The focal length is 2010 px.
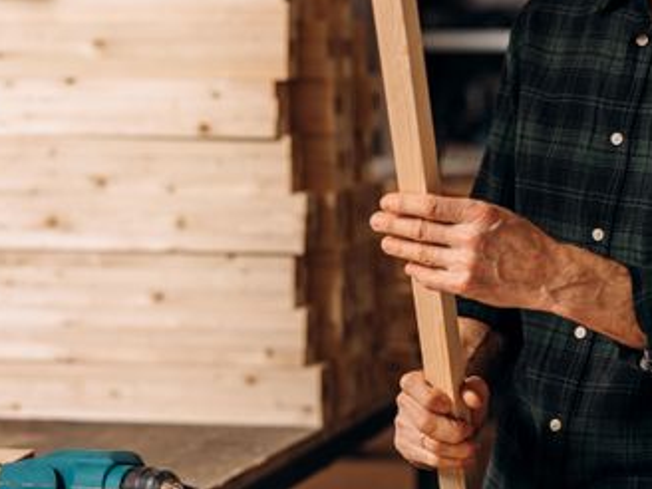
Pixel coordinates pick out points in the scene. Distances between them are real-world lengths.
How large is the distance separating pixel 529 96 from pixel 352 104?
3.44 ft

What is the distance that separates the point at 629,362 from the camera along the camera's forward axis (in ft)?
8.27

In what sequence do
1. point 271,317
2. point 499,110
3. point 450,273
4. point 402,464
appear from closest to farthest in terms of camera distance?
point 450,273 → point 499,110 → point 271,317 → point 402,464

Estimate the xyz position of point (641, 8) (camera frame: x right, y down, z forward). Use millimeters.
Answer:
(412, -308, 2618)

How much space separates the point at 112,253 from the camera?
3.52 m

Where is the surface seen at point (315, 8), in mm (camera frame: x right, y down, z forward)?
(-19, -417, 3558)

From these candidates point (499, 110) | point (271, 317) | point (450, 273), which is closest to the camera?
point (450, 273)

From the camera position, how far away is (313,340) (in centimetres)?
352

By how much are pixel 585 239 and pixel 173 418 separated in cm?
115

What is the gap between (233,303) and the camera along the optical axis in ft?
11.4

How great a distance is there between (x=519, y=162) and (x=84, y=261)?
109cm

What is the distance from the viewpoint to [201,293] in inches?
137

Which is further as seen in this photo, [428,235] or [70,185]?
[70,185]

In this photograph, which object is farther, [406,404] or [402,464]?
[402,464]

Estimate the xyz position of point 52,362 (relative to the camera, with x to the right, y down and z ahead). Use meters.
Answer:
(-0.48, 0.21, 3.56)

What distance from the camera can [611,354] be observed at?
255 centimetres

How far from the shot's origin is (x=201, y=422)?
138 inches

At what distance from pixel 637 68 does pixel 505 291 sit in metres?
0.52

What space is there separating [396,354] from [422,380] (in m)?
1.55

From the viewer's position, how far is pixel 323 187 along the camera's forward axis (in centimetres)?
355

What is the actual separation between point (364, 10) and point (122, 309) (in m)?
4.14

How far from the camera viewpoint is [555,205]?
104 inches
